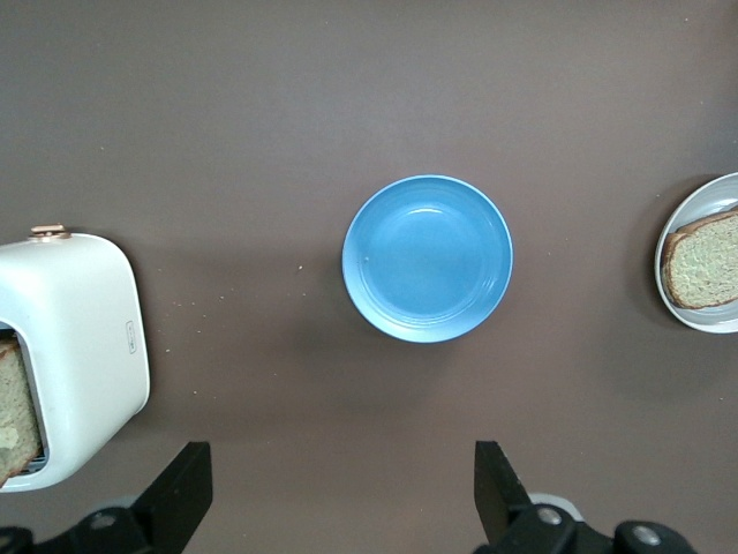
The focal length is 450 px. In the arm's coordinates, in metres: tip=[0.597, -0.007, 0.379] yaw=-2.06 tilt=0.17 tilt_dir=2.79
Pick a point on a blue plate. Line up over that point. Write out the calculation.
Blue plate: at (429, 245)
Spot straight below the gripper: (355, 255)
Gap right in the picture ≈ 0.087 m
Gap up in the picture ≈ 0.008 m
Picture right, in the arm's axes = (cos(yaw), sin(yaw)) = (cos(-2.06), sin(-2.06)) = (-0.470, -0.883)
Picture up, in the arm's axes = (-sin(yaw), cos(yaw)) = (0.883, -0.470)
Move = gap right × picture right + gap up × picture up = 0.087 × (-0.470, -0.883) + 0.008 × (0.883, -0.470) = (-0.034, -0.081) m
Goal = tip + move = (0.597, -0.007) + (-0.034, -0.081) = (0.563, -0.088) m
Distance to move = √((-0.034)² + (-0.081)²) = 0.088 m
Lined up before moving (within 0.02 m)? 0.088 ≥ 0.02, so no
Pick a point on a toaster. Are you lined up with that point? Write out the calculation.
Toaster: at (70, 308)
Spot straight below the gripper: (355, 255)
Gap right in the picture ≈ -0.261 m
Gap up in the picture ≈ -0.019 m
Picture right, in the arm's axes = (cos(yaw), sin(yaw)) = (cos(-2.06), sin(-2.06)) = (-0.470, -0.883)
Picture up, in the arm's axes = (-sin(yaw), cos(yaw)) = (0.883, -0.470)
Move = gap right × picture right + gap up × picture up = -0.261 × (-0.470, -0.883) + (-0.019) × (0.883, -0.470) = (0.106, 0.239) m
Goal = tip + move = (0.597, -0.007) + (0.106, 0.239) = (0.703, 0.232) m
Distance to move = √(0.106² + 0.239²) = 0.261 m
Lined up (within 0.02 m)? 0.261 ≥ 0.02, so no
